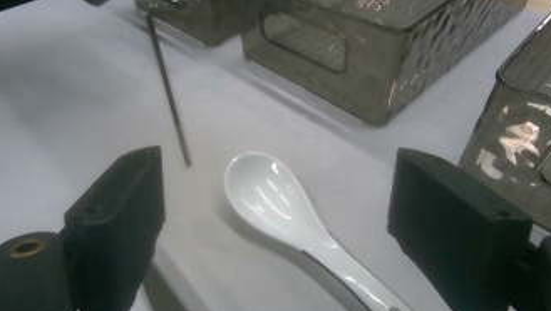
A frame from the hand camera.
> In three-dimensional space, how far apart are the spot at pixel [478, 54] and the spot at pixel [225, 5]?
9.0 in
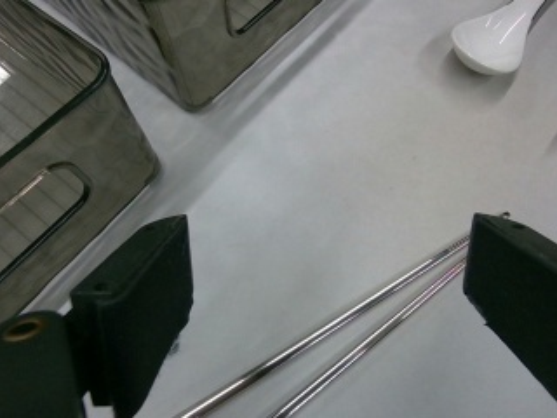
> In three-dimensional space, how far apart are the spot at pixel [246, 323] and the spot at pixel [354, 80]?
5.9 in
